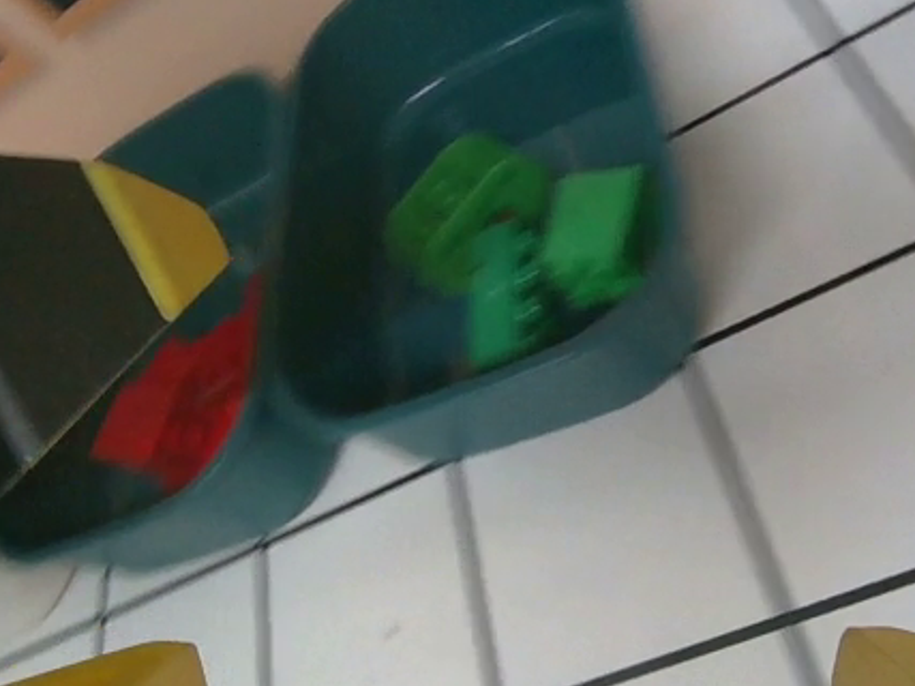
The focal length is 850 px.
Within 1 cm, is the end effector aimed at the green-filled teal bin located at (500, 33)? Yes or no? No.
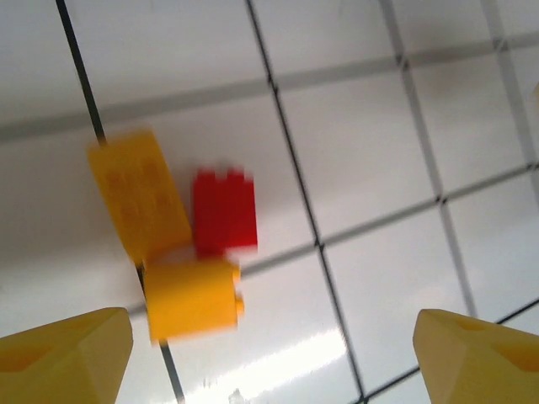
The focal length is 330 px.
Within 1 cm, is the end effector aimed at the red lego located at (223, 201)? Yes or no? No.
